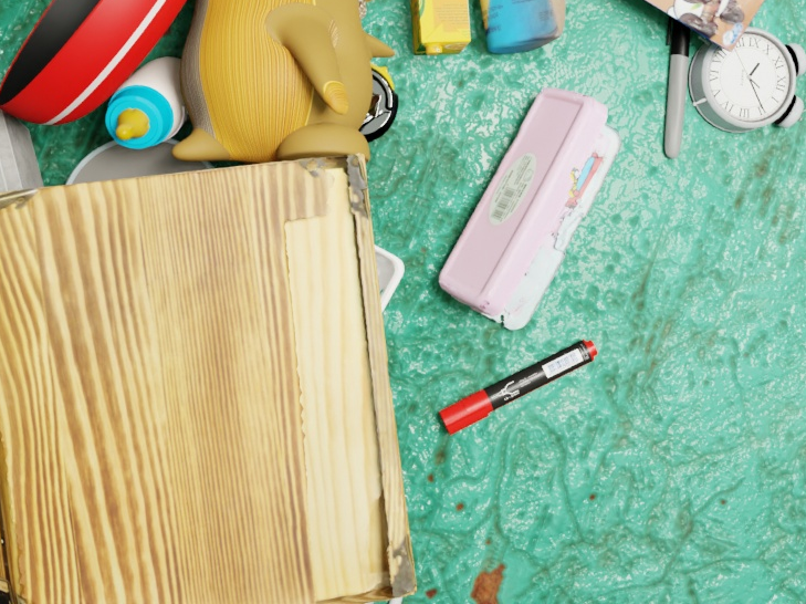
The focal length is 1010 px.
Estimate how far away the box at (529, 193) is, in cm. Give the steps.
Edge pixels: (593, 99), (475, 311)
Real size ≈ 20.7 cm
Size in the image = √((593 − 475)² + (311 − 99)²) = 243 px
Distance = focal length × real size / size in the image = 1010 × 20.7 / 243 = 86.0 cm
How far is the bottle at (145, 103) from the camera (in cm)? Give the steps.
Edge pixels: (147, 63), (147, 148)
Real size ≈ 6.3 cm
Size in the image = 148 − 63 = 85 px
Distance = focal length × real size / size in the image = 1010 × 6.3 / 85 = 74.9 cm
